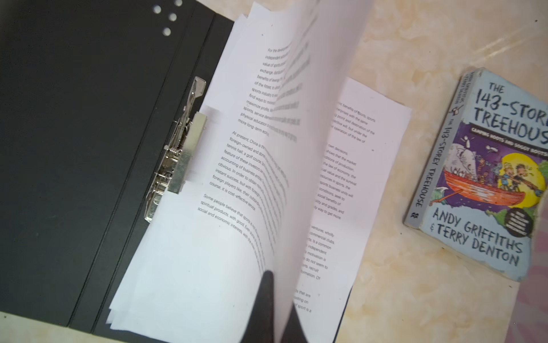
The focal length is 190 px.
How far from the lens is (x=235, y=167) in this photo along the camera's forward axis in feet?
0.636

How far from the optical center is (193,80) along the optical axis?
0.188 m

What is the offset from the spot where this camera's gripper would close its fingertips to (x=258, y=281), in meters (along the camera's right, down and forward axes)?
(-0.013, 0.056, 0.105)

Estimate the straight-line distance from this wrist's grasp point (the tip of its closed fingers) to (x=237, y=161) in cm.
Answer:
12.1

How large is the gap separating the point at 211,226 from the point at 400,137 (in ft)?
0.750

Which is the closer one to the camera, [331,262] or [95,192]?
[95,192]

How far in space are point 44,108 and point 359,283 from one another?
1.142 feet

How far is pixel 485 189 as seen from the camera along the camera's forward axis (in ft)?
0.714

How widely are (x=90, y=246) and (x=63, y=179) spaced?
0.061 meters

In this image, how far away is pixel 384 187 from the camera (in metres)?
0.223

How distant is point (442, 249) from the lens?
0.238 m

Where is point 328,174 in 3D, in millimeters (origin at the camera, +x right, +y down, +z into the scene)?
(62, 2, 211)

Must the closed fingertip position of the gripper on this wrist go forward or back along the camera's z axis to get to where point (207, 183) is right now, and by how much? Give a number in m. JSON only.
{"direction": "forward", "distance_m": 0.097}

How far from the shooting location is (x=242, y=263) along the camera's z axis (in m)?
0.197

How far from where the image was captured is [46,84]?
0.168 metres

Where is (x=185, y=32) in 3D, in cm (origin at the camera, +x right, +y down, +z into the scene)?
(-8.5, -12.8, 18.7)

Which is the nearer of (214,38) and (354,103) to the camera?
(214,38)

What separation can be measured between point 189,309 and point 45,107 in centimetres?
21.5

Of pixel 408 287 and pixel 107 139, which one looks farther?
pixel 408 287

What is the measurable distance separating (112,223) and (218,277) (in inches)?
4.30

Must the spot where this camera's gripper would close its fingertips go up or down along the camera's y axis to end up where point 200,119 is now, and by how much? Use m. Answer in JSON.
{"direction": "up", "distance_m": 0.094}

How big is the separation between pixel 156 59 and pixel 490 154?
0.372m

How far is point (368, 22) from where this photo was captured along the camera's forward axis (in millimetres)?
222

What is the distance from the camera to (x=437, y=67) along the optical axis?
23.8 cm

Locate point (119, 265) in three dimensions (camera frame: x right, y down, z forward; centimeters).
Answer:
(-14.2, 8.1, 17.8)
